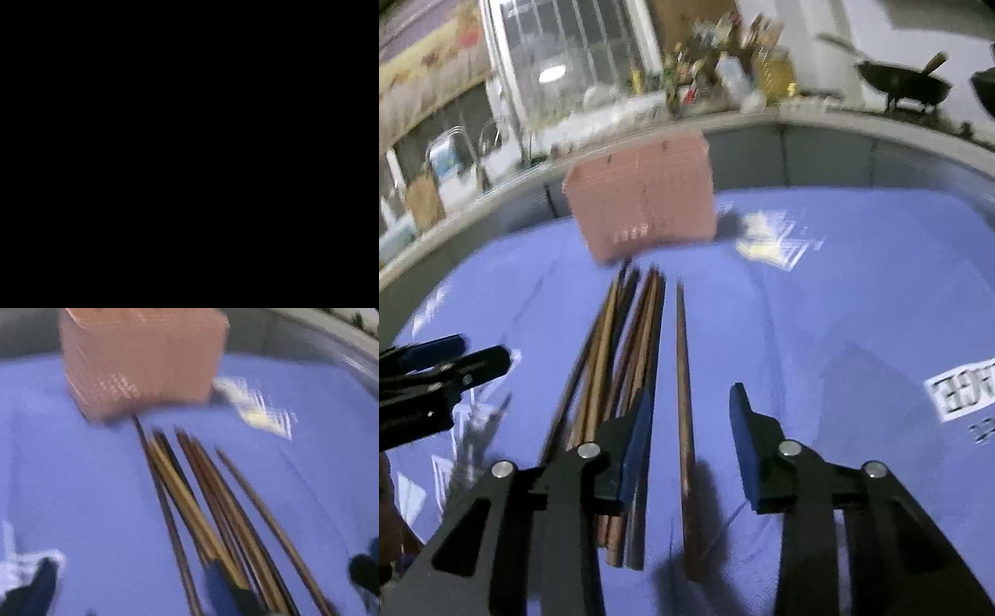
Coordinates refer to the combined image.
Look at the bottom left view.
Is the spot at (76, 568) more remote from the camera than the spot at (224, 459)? No
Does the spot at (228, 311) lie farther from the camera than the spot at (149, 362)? Yes
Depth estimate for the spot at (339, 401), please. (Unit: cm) 51.7
